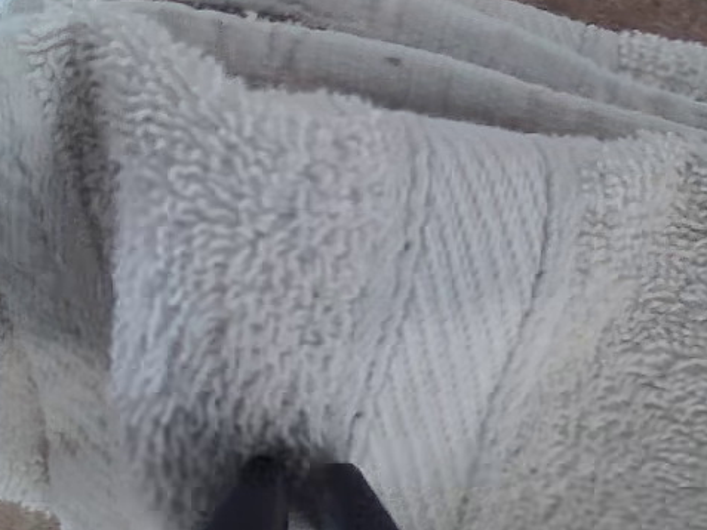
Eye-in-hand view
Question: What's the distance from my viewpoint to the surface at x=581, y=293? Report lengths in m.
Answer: around 0.109 m

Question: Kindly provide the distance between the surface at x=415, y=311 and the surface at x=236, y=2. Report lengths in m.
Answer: around 0.053 m

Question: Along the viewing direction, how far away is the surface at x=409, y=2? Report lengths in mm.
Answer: around 118 mm

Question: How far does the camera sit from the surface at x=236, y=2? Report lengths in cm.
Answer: around 11.5 cm

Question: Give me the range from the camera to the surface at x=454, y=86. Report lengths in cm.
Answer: around 11.8 cm

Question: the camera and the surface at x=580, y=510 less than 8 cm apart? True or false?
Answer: false

